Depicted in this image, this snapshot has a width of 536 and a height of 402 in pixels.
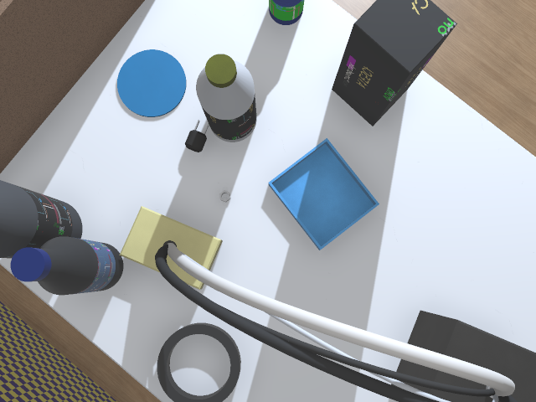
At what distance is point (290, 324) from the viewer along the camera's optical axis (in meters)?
0.587

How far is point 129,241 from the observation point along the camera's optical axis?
2.454 ft

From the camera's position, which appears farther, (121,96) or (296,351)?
(121,96)

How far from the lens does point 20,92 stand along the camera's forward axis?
70.1cm

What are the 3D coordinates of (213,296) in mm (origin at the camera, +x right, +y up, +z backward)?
(-68, -118, -769)

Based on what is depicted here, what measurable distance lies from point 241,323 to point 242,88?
0.241 m

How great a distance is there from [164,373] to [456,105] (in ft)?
1.613

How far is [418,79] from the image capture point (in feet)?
2.623

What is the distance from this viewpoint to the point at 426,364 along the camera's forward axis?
484 millimetres

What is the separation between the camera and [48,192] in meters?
0.784

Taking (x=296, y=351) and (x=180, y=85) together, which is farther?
(x=180, y=85)

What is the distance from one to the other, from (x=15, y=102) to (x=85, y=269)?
0.222 meters

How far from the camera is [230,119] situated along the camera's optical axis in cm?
67.4

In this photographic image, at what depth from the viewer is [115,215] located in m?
0.781

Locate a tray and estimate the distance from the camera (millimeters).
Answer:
[323,193], 780 millimeters

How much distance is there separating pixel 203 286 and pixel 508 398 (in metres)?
0.369

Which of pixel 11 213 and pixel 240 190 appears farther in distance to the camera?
pixel 240 190

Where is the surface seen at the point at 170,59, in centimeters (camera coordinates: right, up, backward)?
(-12.5, 18.1, -79.9)

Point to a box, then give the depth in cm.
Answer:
[389, 54], 58.2 cm
